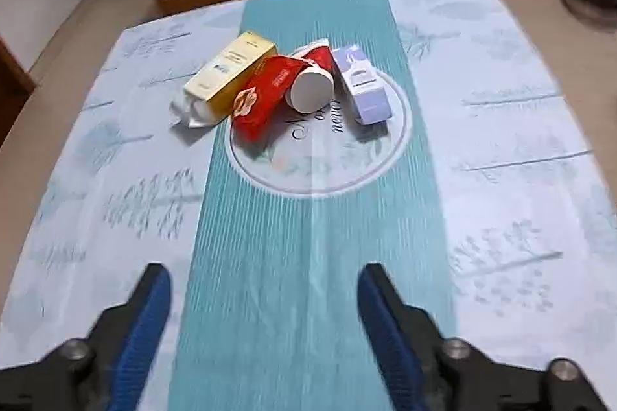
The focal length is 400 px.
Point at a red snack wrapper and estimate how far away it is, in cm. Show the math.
Pixel: (253, 105)
Edge pixels: (238, 131), (287, 57)
Span in pixels = √((287 - 238)² + (131 - 57)²) = 89 px
Actual span ≈ 9.5 cm
Depth = focal length × actual span / span in pixels = 400 × 9.5 / 89 = 42.7 cm
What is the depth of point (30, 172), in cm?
160.8
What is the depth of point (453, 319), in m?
0.264
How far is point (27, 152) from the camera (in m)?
1.711
